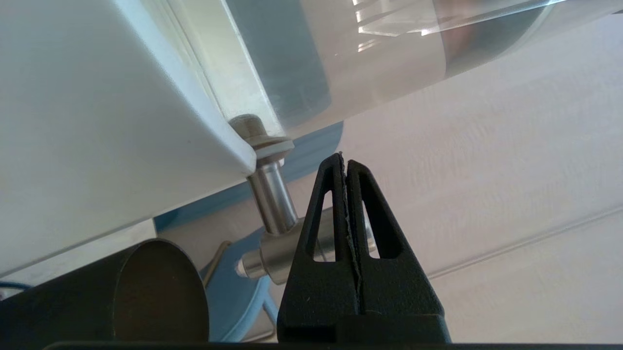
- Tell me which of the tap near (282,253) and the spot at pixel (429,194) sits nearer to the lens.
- The tap near (282,253).
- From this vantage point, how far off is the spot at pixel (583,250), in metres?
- Estimated at 1.145 m.
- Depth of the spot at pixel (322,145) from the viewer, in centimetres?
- I'd say 105.8 cm.
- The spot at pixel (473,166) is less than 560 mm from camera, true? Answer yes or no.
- No.
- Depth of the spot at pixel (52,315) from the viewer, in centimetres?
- Approximately 14.1 cm.
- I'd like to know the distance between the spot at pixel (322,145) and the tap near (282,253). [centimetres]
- The distance is about 92.3 cm.
